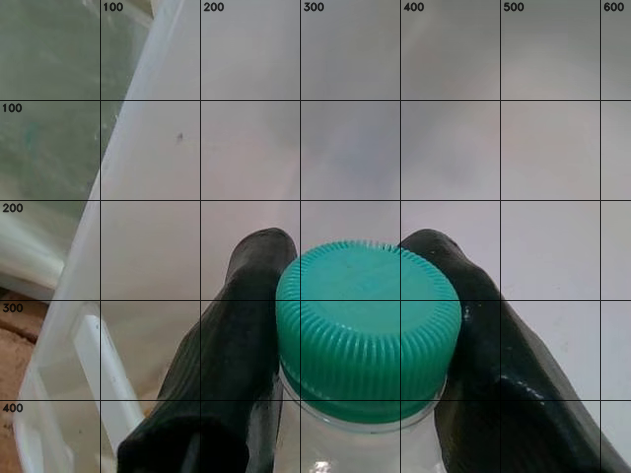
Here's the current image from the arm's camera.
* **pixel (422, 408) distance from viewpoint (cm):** 6.4
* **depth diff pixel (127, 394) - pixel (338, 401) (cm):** 10.4
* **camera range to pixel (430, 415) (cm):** 6.8
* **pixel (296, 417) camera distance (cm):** 6.8
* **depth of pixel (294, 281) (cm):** 6.7
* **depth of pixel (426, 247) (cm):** 8.7
